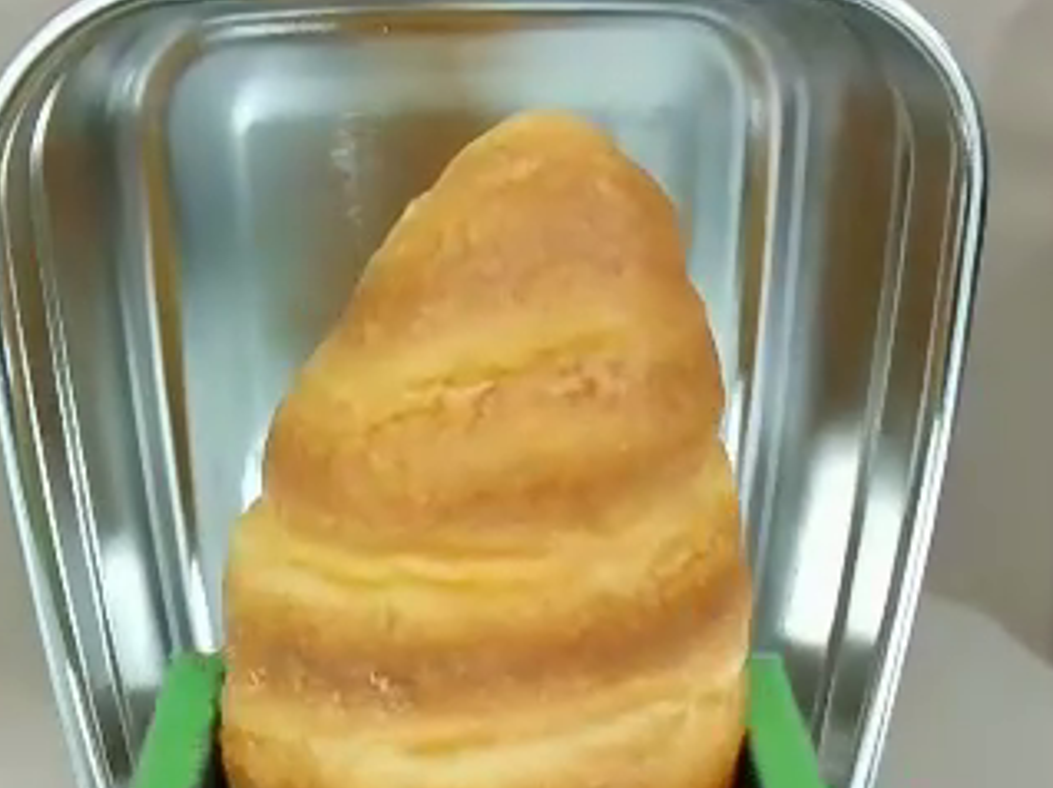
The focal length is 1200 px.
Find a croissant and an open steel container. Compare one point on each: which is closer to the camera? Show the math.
Croissant: at (495, 554), depth ≈ 11.0 cm
Open steel container: at (77, 385), depth ≈ 16.7 cm
Comparison: 11.0 < 16.7
Closer to the camera: croissant
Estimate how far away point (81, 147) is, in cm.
15.9
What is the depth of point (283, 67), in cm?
18.3
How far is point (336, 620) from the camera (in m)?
0.111
